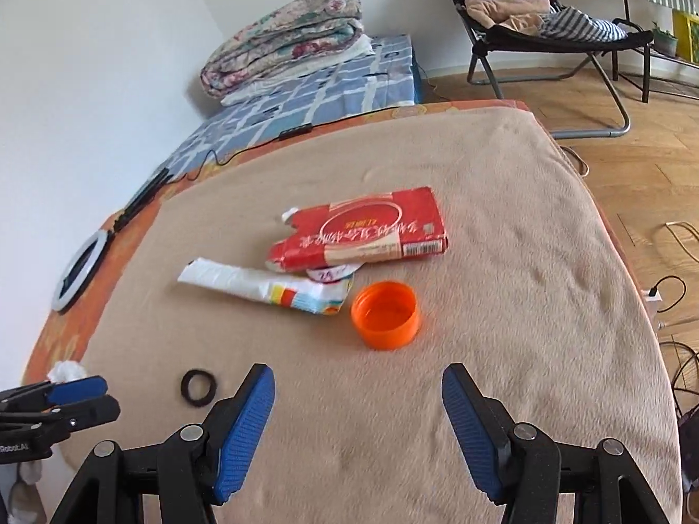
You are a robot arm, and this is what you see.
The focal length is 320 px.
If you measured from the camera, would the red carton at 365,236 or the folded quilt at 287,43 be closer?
the red carton
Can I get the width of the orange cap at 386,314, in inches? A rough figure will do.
2 inches
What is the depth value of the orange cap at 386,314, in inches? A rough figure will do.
9 inches
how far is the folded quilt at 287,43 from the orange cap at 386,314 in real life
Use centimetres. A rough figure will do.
127 centimetres
